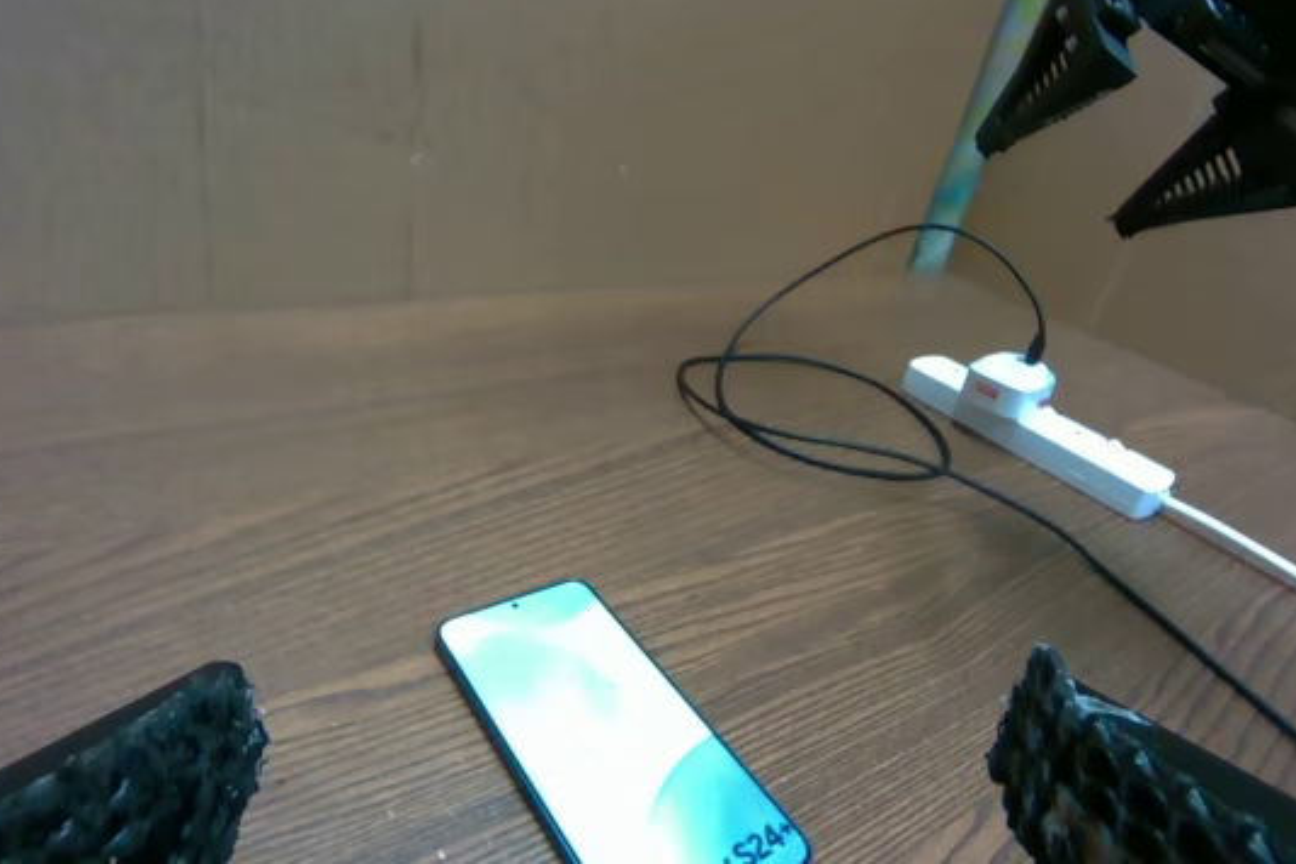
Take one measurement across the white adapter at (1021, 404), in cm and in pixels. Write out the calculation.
Actual size ≈ 20.1 cm
Edges: (932, 355), (1169, 487)
Apparent size = √((1169 - 932)² + (487 - 355)²) = 271 px
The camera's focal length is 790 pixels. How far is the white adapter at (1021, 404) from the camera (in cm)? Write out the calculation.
Depth = focal length · actual size / apparent size = 790 · 20.1 / 271 = 58.6 cm
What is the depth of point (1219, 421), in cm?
74.3
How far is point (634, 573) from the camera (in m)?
0.394
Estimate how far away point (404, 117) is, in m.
0.586
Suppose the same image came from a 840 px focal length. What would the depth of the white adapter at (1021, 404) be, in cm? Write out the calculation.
Depth = focal length · actual size / apparent size = 840 · 20.1 / 271 = 62.3 cm
